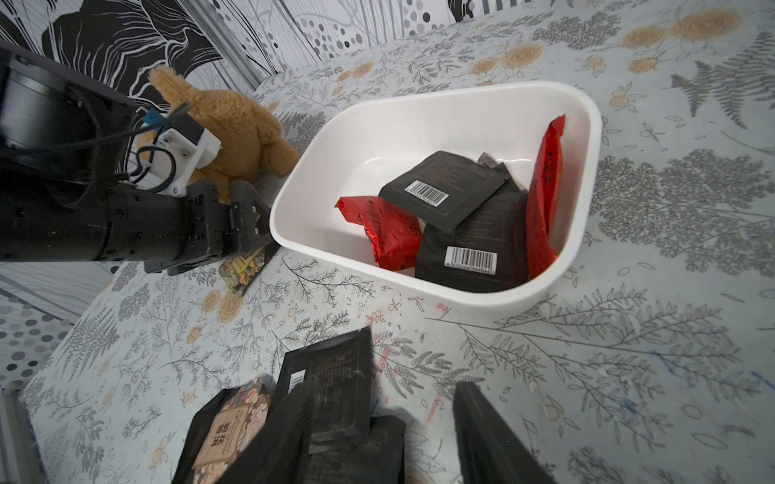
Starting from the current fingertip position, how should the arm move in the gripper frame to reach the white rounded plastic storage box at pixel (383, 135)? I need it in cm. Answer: left by 0.3, then up by 5.3, then forward by 25.2
